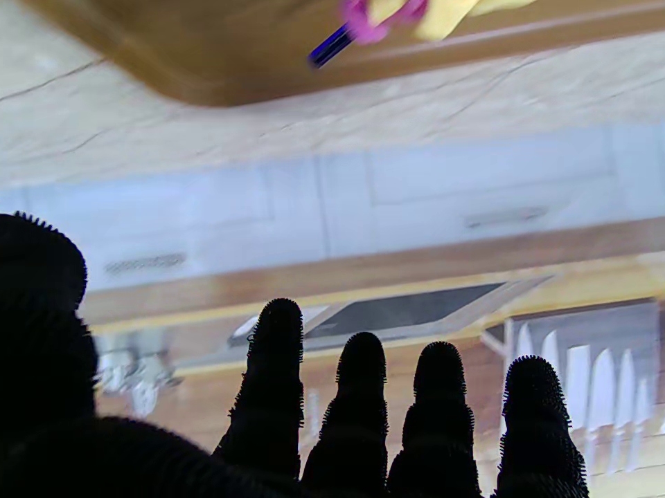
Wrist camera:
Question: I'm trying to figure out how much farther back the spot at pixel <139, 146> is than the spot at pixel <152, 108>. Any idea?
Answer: 6.4 centimetres

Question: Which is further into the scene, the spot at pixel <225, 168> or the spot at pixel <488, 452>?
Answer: the spot at pixel <225, 168>

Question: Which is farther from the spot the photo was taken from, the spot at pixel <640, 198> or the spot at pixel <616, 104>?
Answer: the spot at pixel <640, 198>

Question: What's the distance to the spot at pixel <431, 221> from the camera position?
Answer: 37.5 centimetres

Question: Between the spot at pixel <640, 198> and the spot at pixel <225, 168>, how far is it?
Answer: 41.7 centimetres

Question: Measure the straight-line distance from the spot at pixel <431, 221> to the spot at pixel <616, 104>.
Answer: 18.2 centimetres

